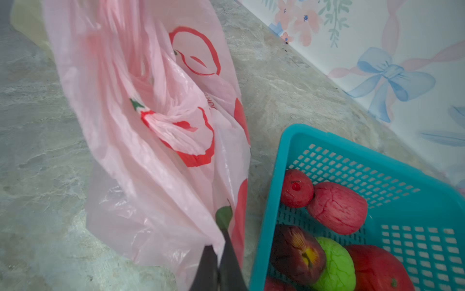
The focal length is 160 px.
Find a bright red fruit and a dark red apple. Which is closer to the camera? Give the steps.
Bright red fruit: at (298, 186), depth ≈ 25.6 cm
Dark red apple: at (298, 258), depth ≈ 19.4 cm
Compare the depths: 19.4 < 25.6
Closer: dark red apple
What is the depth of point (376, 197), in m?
0.27
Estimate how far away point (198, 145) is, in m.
0.10
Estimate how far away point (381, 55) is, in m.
0.36
